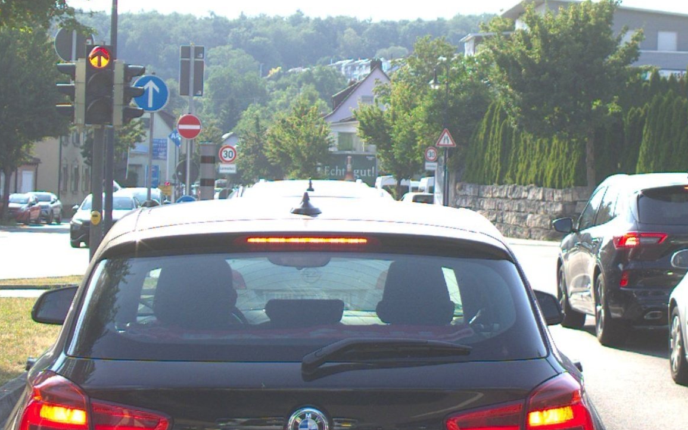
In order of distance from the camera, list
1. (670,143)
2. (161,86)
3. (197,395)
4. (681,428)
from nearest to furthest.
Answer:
(197,395) < (681,428) < (161,86) < (670,143)

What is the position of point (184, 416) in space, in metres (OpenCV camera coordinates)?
(-0.40, 0.51, 5.16)

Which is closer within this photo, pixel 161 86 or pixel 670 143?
pixel 161 86

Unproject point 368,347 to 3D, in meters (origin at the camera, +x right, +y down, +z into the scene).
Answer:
(0.07, 0.36, 5.57)

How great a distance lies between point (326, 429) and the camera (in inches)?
195

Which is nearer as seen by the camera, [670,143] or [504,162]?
[670,143]

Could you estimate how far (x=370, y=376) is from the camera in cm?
518

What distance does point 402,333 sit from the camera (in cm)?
566

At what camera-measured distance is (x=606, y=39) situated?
205 ft

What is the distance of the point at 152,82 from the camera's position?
32533 millimetres

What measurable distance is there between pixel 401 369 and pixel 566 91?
57.0 m

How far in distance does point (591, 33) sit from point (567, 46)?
84 centimetres

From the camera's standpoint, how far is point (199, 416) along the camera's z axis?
203 inches

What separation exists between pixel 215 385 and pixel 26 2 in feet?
41.0

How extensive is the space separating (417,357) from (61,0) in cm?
1211

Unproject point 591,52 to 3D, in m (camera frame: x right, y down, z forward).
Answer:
(7.40, -4.82, 61.07)

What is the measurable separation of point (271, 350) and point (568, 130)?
2242 inches

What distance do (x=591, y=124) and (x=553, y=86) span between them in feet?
5.35

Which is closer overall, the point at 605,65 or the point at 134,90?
the point at 134,90

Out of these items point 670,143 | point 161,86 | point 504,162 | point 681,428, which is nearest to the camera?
point 681,428

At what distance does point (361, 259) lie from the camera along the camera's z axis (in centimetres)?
554

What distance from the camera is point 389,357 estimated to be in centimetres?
556

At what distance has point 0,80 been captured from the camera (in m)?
77.9
